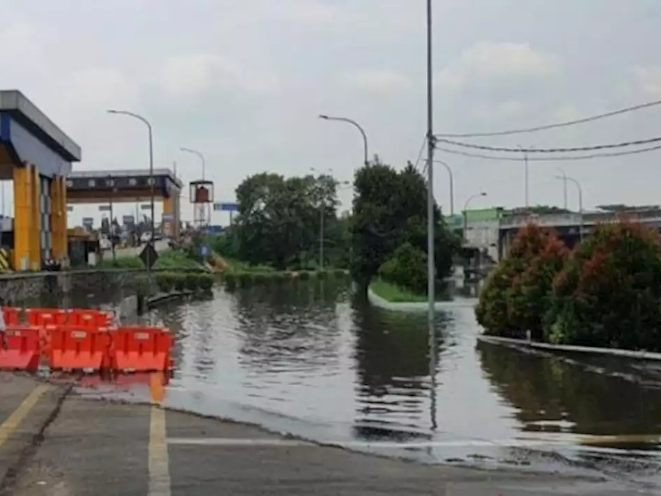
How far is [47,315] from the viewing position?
25016 millimetres

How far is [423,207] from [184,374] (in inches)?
1744

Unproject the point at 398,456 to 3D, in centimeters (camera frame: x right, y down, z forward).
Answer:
(66, 205, 1049)

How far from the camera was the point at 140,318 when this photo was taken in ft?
126

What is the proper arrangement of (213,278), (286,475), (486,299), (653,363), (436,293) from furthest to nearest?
(213,278) → (436,293) → (486,299) → (653,363) → (286,475)

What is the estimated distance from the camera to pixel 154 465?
913 cm

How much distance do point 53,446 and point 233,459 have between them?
1773mm

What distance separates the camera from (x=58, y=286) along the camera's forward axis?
61347 millimetres

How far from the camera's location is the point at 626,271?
866 inches

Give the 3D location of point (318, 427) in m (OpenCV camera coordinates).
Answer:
(-0.14, 2.17, 12.89)

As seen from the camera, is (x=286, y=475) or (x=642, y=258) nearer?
(x=286, y=475)

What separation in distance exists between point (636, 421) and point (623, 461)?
343 cm

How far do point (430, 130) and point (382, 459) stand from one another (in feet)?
78.2

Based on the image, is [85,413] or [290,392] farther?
[290,392]

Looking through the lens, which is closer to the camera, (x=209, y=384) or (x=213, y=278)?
(x=209, y=384)

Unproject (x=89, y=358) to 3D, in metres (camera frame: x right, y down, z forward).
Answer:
(-4.09, 1.87, 17.96)

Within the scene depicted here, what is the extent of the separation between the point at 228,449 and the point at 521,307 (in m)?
17.1

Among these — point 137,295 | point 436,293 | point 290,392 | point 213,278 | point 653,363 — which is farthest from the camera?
point 213,278

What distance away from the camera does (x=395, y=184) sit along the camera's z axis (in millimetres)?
62281

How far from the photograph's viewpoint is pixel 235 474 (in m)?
8.92

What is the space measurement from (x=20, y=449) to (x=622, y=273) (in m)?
15.2

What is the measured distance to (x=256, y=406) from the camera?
15.0 meters

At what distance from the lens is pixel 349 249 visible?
7037 cm
